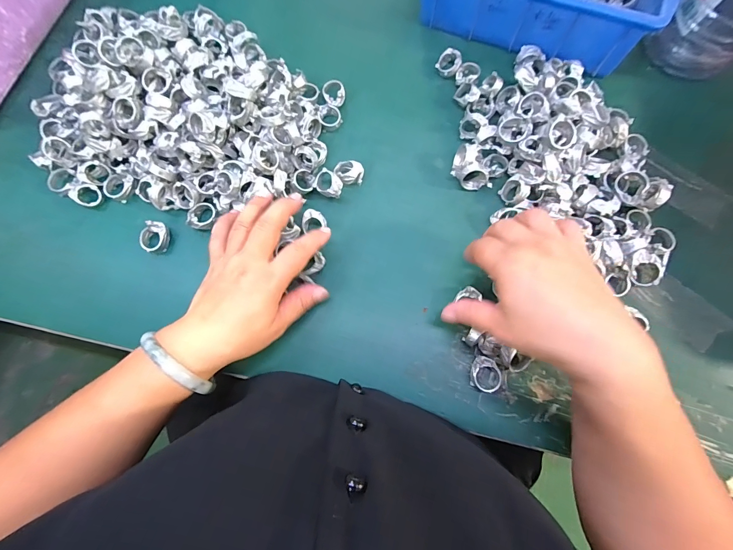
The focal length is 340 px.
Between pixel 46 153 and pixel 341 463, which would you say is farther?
pixel 46 153

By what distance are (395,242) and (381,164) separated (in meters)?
0.091

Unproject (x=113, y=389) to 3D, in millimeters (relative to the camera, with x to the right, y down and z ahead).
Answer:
(-180, 82, 241)

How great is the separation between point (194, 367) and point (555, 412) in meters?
0.299

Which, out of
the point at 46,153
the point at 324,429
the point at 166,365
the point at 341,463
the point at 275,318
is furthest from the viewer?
the point at 46,153

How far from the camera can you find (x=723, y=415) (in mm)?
294

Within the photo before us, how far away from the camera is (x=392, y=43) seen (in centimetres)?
39.7

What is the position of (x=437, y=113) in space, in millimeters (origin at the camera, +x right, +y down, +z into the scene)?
(77, -175, 365)

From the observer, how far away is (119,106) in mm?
326

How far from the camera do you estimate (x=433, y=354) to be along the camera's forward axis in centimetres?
30.7

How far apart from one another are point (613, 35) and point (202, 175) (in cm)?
42.1

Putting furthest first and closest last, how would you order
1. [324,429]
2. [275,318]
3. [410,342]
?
[410,342]
[275,318]
[324,429]

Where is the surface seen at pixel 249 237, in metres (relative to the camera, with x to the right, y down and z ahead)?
(-0.096, -0.031, 0.275)

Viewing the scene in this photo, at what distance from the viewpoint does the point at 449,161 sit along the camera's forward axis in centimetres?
35.0

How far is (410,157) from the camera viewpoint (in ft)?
1.174

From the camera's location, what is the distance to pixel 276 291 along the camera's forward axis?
0.882 ft

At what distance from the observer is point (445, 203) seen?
1.111ft

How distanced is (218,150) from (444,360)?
0.954ft

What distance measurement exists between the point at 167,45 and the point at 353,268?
12.35 inches

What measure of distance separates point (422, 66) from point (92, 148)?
0.356m

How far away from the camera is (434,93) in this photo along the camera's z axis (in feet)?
1.218

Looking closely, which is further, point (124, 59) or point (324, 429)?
point (124, 59)

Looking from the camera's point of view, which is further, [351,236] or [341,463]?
[351,236]
